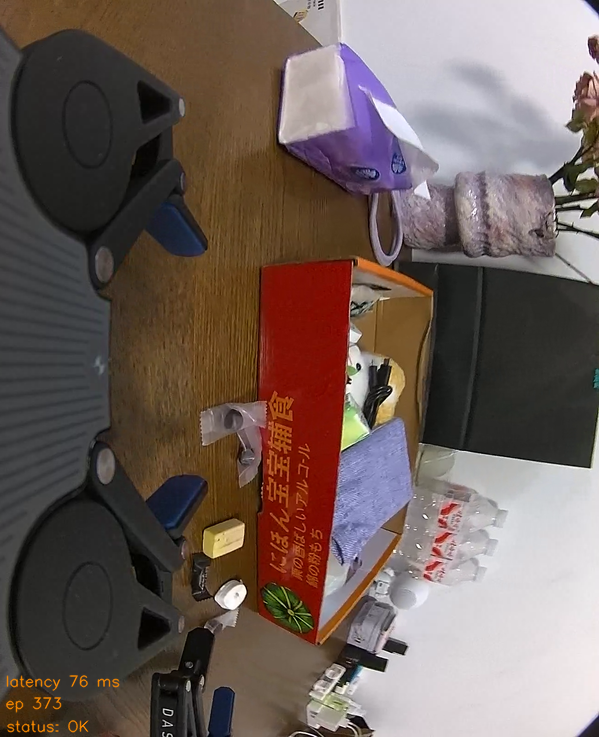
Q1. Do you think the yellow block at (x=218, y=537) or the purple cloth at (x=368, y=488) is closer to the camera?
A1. yellow block

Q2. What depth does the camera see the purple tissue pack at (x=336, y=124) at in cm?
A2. 19.7

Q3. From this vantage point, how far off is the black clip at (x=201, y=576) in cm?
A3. 20.5

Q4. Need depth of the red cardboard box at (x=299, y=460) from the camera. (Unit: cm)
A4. 22.6

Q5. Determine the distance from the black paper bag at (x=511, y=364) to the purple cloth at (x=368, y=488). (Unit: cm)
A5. 26.6

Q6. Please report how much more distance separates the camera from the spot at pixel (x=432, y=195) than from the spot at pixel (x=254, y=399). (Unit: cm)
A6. 18.3

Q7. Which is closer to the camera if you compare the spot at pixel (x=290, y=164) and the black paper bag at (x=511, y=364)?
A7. spot at pixel (x=290, y=164)

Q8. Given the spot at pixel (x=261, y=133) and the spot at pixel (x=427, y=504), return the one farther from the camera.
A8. spot at pixel (x=427, y=504)

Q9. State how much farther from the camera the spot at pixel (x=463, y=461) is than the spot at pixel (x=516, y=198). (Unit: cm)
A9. 19.1

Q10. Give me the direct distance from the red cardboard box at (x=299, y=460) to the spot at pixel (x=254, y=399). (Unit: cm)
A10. 5.4

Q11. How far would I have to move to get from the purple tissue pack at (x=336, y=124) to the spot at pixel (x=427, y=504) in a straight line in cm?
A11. 55.8

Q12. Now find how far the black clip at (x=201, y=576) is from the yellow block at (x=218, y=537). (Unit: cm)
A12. 3.5

